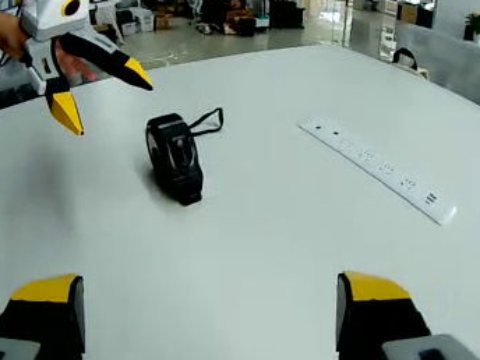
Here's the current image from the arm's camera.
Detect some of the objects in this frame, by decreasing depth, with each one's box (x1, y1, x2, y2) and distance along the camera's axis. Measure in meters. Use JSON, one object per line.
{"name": "white plastic bin", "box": [135, 10, 155, 32], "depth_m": 4.740}
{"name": "white power strip", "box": [299, 119, 456, 225], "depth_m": 0.429}
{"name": "black tape measure", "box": [145, 107, 223, 205], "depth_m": 0.323}

